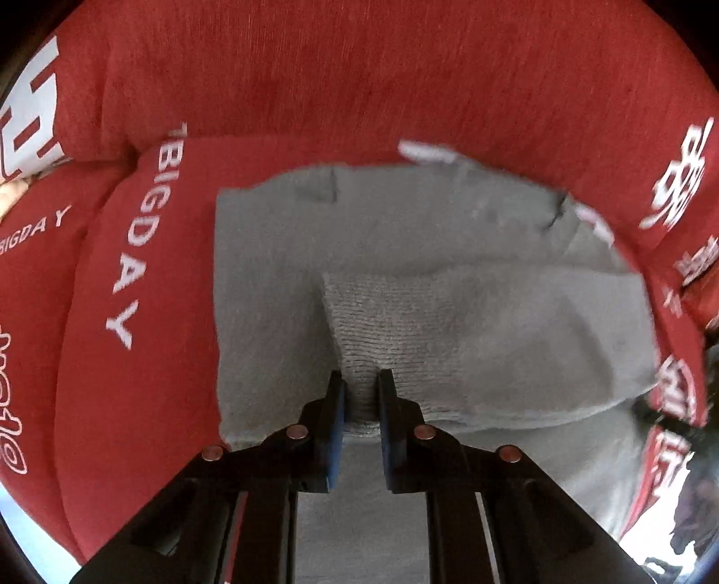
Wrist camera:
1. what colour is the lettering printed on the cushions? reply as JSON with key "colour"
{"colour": "white"}
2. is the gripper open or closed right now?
The gripper is partly open, with a small gap between its jaws.
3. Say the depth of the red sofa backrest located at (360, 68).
13.3cm.
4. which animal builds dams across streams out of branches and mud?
Beavers build dams out of branches and mud.
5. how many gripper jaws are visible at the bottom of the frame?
two jaws
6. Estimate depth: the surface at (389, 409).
9.1cm.
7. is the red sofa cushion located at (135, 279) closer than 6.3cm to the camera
No.
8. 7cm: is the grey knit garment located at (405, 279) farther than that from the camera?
Yes.
